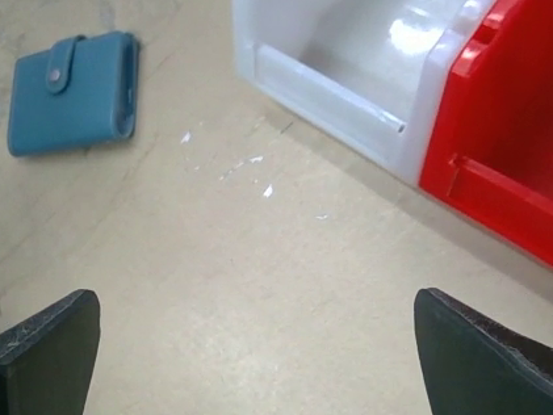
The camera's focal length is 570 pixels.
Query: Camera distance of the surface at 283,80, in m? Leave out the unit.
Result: 0.294
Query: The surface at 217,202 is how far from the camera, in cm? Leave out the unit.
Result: 34.5
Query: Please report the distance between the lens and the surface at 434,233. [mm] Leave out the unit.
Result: 286
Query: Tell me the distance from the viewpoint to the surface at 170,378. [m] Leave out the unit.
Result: 0.337
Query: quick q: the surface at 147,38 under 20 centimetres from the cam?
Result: no
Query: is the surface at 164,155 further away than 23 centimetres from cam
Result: yes
